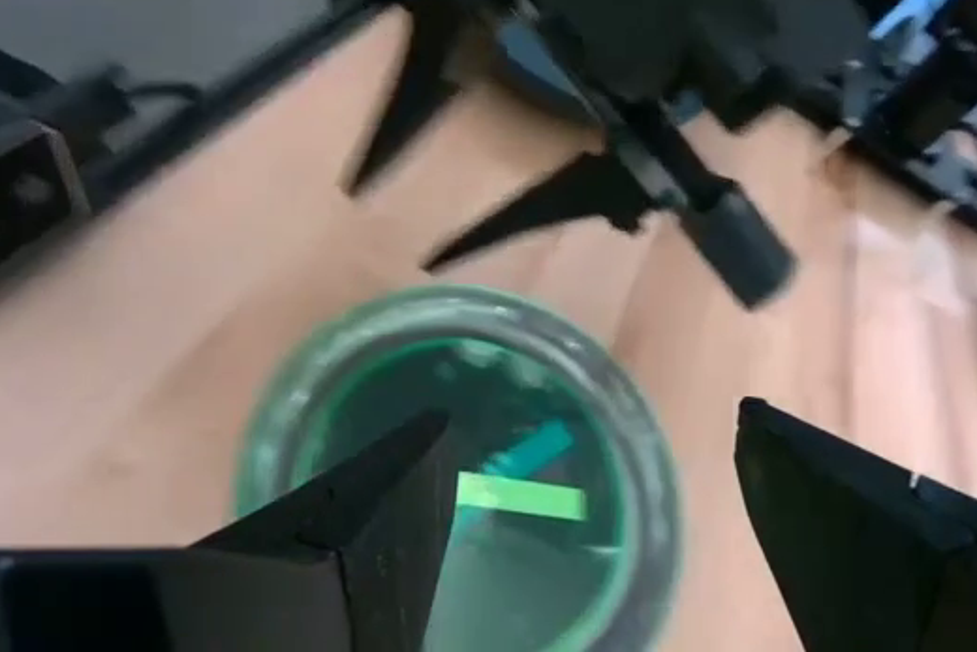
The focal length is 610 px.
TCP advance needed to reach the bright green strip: 0.083 m
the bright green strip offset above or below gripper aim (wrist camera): 0.077 m down
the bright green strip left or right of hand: left
